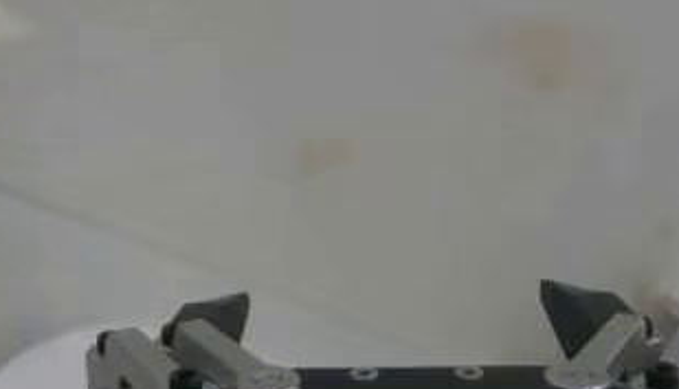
From the camera, how far is the spot at [214, 126]?
Answer: In camera coordinates, the spot at [214, 126] has a depth of 66.2 centimeters.
How far does the camera sit from the spot at [196, 20]?
Answer: The spot at [196, 20] appears at a camera distance of 63.9 centimeters.
Along the viewing direction, how far away is the spot at [315, 7]?
Answer: The spot at [315, 7] lies at roughly 64.8 centimeters from the camera.
Can you estimate how far the spot at [313, 165] is from the spot at [449, 75]?
Answer: The Euclidean distance from the spot at [449, 75] to the spot at [313, 165] measures 15.5 centimeters.
From the camera, how far is the spot at [313, 165]?
Answer: Looking through the camera, the spot at [313, 165] is about 68.5 centimeters away.
Find the distance between the spot at [449, 75] and the camera.
Answer: The depth of the spot at [449, 75] is 68.0 centimeters.
What distance separates the spot at [255, 242] from the camera?
Answer: In camera coordinates, the spot at [255, 242] has a depth of 69.7 centimeters.
